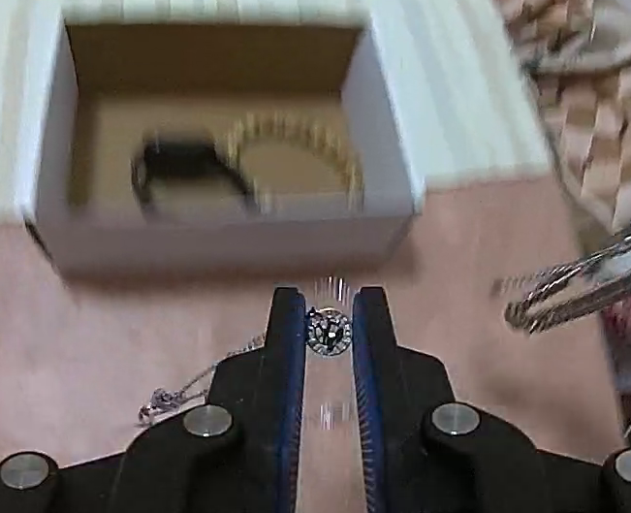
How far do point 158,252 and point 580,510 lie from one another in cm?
24.4

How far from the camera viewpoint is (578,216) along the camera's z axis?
708 mm

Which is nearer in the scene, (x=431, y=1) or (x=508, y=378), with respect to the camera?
(x=508, y=378)

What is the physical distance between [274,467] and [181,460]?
0.012 m

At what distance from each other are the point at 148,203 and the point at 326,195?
101 millimetres

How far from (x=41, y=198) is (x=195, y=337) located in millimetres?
104

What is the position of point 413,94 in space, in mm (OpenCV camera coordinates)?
(66, -108, 387)

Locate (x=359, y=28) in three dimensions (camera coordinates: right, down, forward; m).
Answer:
(0.025, -0.128, 0.318)

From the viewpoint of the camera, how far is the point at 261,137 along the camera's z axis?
350 mm

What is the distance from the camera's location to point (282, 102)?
36.2 cm

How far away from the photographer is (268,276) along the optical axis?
0.317 metres

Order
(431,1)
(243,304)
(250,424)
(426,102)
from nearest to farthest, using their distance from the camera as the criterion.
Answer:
(250,424) → (243,304) → (426,102) → (431,1)

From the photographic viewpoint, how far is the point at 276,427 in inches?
3.18

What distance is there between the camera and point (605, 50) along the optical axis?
2.431 ft

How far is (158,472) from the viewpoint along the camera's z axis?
0.225 feet

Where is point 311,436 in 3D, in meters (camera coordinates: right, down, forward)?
(-0.002, 0.091, 0.290)

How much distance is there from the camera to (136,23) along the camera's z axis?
28.9 cm

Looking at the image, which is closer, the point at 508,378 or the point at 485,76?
the point at 508,378

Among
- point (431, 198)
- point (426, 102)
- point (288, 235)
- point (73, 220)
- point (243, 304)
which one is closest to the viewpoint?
point (73, 220)

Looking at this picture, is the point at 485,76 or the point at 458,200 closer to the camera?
the point at 458,200

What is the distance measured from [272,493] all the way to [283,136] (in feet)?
0.984

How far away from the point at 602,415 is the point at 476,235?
0.138 meters

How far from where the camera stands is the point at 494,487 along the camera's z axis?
6.6cm
